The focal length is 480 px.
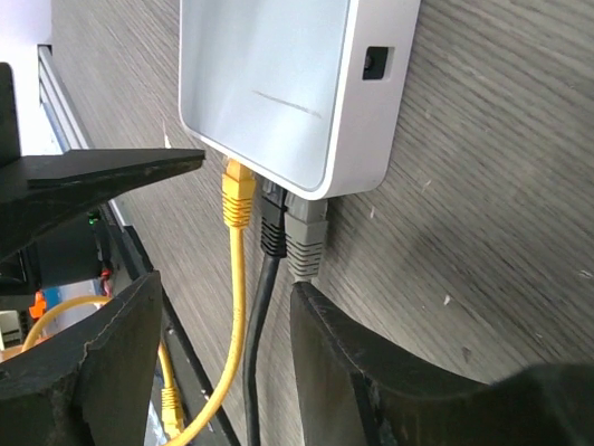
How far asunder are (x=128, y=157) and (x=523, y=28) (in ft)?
0.447

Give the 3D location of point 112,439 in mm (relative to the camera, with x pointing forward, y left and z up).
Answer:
(87, 35, -42)

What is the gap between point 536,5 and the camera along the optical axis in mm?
109

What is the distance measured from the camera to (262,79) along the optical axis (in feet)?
0.506

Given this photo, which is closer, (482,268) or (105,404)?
(105,404)

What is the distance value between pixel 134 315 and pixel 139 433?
0.100 feet

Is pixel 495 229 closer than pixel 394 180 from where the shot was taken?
Yes

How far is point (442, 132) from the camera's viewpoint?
0.132 meters

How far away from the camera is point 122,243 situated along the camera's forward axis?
0.379 metres

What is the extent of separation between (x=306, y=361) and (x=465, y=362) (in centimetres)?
5.1

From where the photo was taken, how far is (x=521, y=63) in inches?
4.47

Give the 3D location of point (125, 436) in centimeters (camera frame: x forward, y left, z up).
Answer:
(9.8, 3.7, -4.6)

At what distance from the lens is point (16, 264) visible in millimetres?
353

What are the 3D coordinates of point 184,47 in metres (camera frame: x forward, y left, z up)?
(0.193, 0.046, 0.071)

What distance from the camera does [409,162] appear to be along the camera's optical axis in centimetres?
14.2

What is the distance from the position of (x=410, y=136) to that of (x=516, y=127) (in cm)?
3.0

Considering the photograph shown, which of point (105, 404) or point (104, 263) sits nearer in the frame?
point (105, 404)

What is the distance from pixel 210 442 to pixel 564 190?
26.3cm

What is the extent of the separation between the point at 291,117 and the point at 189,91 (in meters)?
0.071

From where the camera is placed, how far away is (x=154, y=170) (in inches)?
7.11

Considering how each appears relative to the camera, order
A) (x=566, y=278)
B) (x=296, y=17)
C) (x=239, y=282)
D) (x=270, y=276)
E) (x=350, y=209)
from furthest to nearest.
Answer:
1. (x=239, y=282)
2. (x=270, y=276)
3. (x=350, y=209)
4. (x=296, y=17)
5. (x=566, y=278)

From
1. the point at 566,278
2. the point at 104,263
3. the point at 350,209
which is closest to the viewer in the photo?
the point at 566,278

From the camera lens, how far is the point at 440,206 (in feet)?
0.447
